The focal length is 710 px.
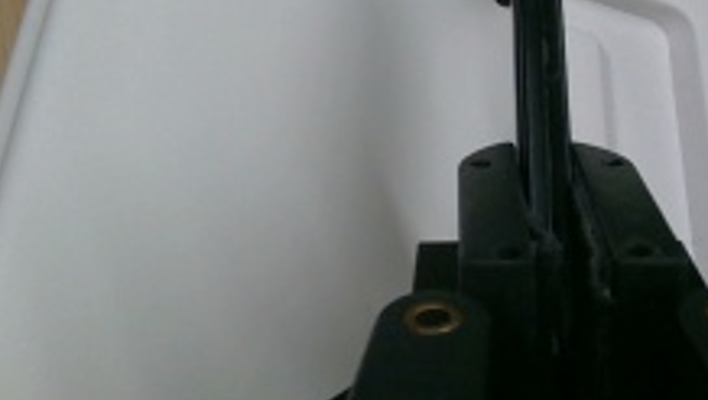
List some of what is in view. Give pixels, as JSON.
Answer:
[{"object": "black handle", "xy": [534, 8]}]

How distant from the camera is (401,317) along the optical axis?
7.4 centimetres

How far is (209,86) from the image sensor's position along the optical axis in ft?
0.571

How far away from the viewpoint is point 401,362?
0.067m

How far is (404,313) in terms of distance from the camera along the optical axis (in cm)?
7.4

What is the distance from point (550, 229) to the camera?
94mm

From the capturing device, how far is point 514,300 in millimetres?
77

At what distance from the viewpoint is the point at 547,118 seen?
0.342 ft

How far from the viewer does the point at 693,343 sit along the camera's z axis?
0.209ft
